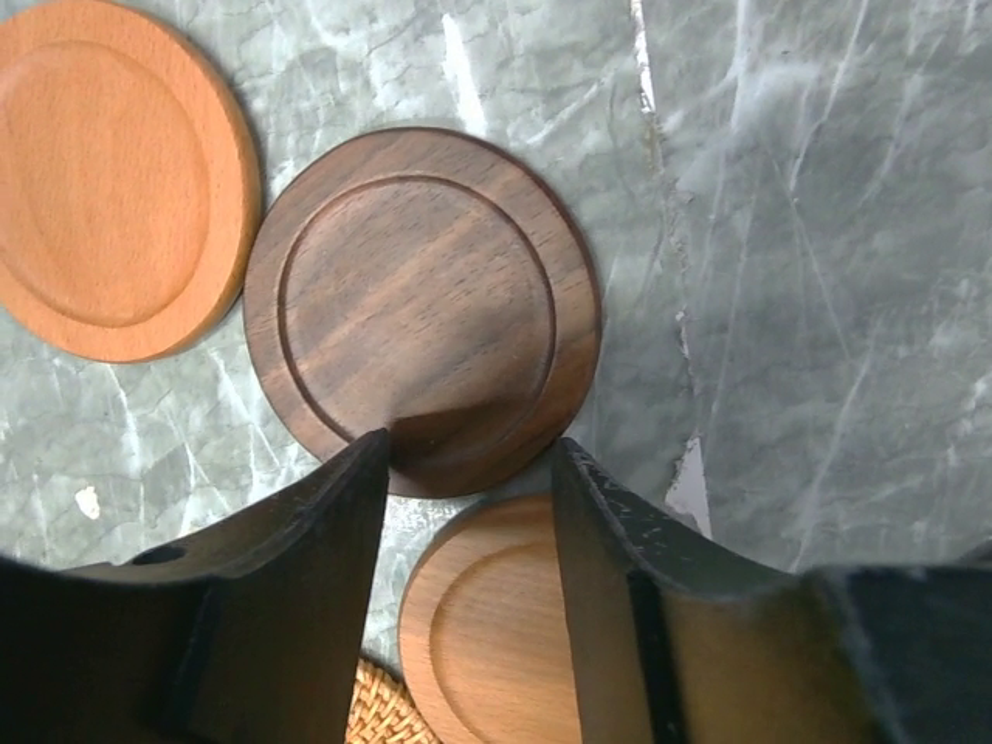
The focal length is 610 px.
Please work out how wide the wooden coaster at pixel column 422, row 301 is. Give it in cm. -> 8.7 centimetres wide.
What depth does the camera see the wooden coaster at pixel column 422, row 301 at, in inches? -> That's 5.7 inches.
